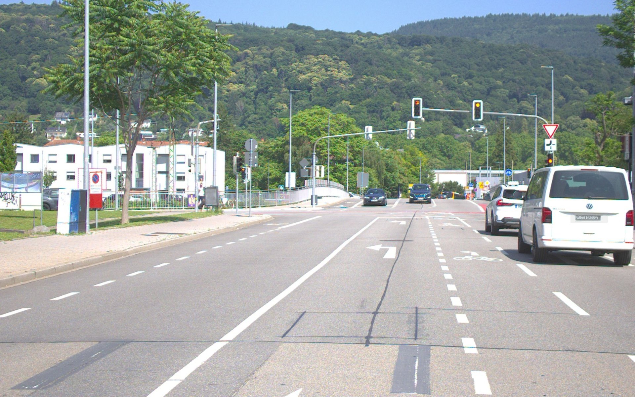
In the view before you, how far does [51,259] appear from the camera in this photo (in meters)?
21.0

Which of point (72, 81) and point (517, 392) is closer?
point (517, 392)

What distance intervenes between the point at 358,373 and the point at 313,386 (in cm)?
68

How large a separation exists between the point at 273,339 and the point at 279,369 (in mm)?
1785

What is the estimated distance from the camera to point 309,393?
8.21 meters

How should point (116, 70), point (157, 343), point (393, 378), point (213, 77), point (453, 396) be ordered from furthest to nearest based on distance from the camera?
point (213, 77) > point (116, 70) > point (157, 343) > point (393, 378) > point (453, 396)

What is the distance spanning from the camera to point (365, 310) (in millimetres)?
13414

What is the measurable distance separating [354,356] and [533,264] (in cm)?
1306

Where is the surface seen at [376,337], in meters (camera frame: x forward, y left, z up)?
(11.45, -0.62, -1.43)

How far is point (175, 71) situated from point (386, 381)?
100 feet

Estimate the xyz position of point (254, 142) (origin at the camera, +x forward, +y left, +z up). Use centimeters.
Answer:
(5091, 273, 231)

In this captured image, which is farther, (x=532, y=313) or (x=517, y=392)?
(x=532, y=313)

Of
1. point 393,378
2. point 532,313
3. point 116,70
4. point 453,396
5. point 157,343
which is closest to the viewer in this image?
point 453,396

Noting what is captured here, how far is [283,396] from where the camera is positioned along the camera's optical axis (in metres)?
8.10

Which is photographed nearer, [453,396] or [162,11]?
[453,396]

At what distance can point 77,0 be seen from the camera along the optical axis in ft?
127

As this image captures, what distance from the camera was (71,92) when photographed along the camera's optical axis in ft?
125

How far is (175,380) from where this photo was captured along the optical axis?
28.7ft

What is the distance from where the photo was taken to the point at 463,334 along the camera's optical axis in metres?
11.5

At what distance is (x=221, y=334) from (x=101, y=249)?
13.3m

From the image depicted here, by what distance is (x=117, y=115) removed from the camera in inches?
1539

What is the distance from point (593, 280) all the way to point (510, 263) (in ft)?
11.9

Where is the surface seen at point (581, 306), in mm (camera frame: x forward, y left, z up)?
(14479, -3398, -1427)
